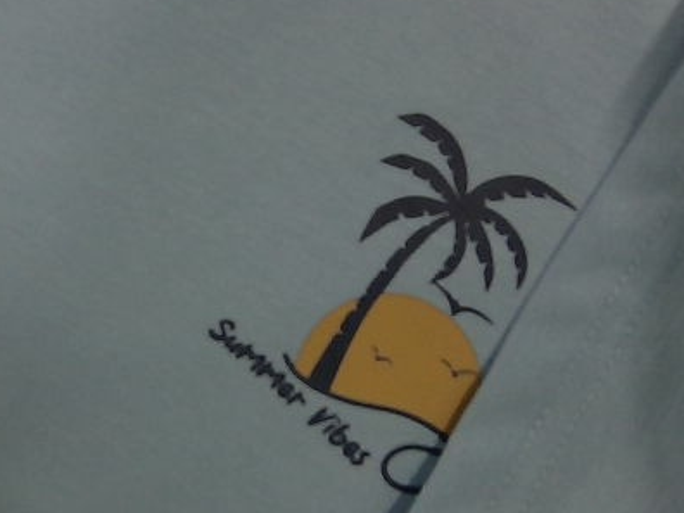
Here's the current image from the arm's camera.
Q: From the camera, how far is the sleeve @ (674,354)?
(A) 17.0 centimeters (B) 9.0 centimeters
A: (A)
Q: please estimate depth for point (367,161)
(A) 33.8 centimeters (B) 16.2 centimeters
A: (B)
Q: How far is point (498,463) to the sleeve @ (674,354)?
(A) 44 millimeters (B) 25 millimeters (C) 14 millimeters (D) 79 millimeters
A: (A)
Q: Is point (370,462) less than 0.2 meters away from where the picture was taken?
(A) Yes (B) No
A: (A)
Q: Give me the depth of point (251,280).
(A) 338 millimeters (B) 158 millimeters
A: (B)
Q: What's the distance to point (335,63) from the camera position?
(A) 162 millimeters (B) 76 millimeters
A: (A)
